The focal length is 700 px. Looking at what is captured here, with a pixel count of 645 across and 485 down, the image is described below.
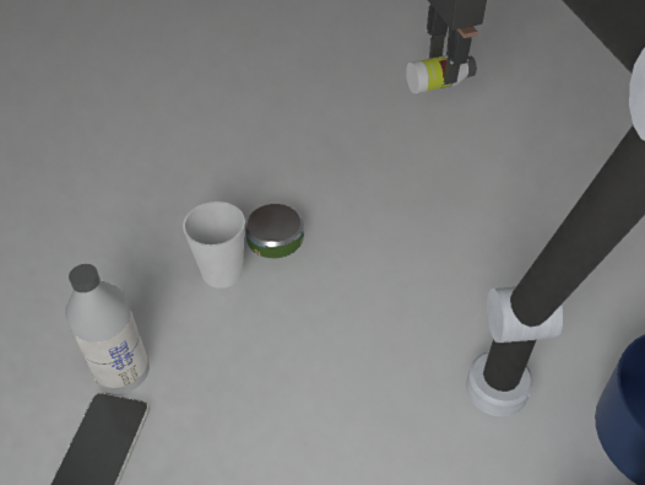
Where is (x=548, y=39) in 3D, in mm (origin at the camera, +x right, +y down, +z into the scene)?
(452, -404, 1397)

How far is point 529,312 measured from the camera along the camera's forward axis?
69.1 centimetres

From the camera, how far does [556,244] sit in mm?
589

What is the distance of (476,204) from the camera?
1087 millimetres

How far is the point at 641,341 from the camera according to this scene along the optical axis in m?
0.813

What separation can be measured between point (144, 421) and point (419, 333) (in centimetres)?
36.7

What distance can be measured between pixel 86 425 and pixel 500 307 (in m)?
0.500

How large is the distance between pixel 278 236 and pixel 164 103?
42.0cm

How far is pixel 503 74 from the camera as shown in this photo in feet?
4.328

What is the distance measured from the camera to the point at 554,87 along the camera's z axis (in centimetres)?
129.0

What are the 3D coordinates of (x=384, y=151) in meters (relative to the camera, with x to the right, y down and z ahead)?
(0.104, -0.152, 1.172)

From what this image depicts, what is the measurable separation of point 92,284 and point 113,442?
202 millimetres

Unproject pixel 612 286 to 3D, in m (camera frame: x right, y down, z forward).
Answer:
(0.407, 0.062, 0.977)

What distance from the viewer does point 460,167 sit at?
1.144 metres

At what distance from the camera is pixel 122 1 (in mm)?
1500

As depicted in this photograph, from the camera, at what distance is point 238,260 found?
95.0 cm
